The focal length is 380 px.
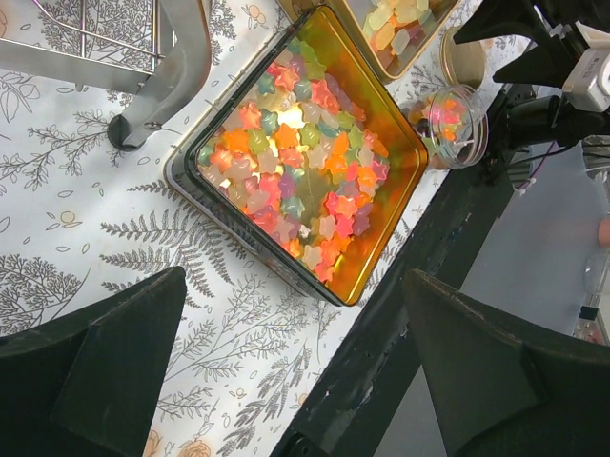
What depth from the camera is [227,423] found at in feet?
0.947

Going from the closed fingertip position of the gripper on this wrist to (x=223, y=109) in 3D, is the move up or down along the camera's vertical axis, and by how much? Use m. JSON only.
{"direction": "up", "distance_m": 0.094}

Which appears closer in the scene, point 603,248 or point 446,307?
point 446,307

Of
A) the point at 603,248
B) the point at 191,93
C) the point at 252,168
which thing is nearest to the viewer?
the point at 191,93

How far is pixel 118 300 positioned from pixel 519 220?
62.3 centimetres

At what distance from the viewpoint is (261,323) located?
1.004ft

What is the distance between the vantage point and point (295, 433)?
331 millimetres

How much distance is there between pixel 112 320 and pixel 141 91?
0.139 meters

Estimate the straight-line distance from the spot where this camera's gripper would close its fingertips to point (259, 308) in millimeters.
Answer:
164

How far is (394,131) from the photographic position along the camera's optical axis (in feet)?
1.142

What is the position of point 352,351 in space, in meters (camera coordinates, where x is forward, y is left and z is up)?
(0.370, -0.054, -0.119)

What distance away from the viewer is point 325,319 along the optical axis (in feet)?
1.135

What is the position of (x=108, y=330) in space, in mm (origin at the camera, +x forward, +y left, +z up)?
(90, 46, -24)

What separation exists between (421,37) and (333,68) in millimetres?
116

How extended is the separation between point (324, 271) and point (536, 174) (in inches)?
19.10

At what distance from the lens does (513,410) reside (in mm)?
76

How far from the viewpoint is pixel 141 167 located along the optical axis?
0.250 meters

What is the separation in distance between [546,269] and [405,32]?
0.503 metres

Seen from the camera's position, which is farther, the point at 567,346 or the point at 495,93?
the point at 495,93

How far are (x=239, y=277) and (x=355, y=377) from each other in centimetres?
17.0

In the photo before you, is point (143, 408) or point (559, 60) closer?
point (143, 408)

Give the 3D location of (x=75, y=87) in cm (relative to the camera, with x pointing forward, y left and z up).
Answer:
(22.6, 13.6, 8.9)

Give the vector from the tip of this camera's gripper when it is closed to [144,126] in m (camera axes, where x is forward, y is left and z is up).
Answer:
(0.043, 0.078, 0.073)

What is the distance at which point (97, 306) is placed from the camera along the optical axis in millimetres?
101

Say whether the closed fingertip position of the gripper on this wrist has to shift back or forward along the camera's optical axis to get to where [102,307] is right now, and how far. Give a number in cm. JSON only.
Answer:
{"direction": "back", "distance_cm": 5.0}

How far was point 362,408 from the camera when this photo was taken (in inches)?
14.87

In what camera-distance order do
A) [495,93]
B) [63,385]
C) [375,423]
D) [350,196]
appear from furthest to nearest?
[495,93]
[375,423]
[350,196]
[63,385]
